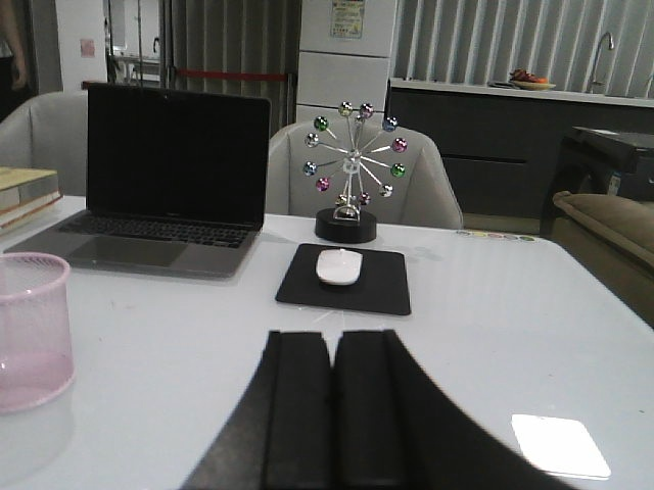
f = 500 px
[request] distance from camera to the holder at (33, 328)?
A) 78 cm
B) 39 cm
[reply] B
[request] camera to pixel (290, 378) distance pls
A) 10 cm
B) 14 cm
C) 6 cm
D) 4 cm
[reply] A
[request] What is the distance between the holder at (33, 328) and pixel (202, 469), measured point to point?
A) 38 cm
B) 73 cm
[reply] A
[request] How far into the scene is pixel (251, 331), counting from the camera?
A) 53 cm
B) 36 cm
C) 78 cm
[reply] A
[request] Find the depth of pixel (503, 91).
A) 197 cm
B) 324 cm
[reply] B
